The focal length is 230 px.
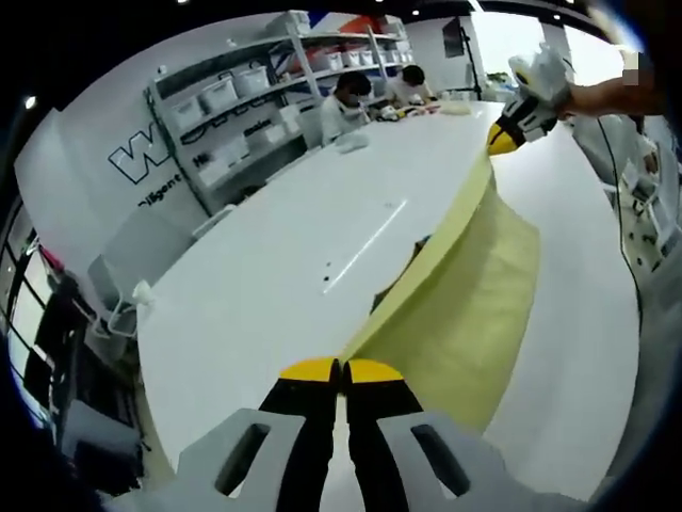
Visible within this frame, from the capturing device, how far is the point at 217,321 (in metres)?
0.385

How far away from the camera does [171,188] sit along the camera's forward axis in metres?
1.689

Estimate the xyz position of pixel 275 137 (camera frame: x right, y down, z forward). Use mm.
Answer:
(-691, -1165, 1946)

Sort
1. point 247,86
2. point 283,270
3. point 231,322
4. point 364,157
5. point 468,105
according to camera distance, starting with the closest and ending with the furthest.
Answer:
1. point 231,322
2. point 283,270
3. point 364,157
4. point 468,105
5. point 247,86

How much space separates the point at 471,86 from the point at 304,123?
5.257 feet

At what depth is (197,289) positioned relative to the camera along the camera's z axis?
0.485 meters

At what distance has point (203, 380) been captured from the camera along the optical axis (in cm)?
29.2

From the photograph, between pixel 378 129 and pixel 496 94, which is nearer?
pixel 378 129

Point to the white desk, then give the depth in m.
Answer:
(266, 277), 0.436 m

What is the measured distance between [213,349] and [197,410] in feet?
0.405

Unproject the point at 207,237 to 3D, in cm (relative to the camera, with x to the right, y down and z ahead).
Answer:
(-49.0, -6.3, 69.5)

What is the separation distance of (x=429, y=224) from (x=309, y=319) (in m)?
0.278

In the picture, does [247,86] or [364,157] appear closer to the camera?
[364,157]

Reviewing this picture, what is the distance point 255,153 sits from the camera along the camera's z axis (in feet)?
6.125

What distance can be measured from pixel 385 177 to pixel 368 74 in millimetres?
3338

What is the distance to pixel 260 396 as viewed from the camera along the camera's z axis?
0.258m

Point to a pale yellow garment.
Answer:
[469,288]

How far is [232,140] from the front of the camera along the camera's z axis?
177.4 cm

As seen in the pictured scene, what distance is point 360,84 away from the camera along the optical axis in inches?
48.60
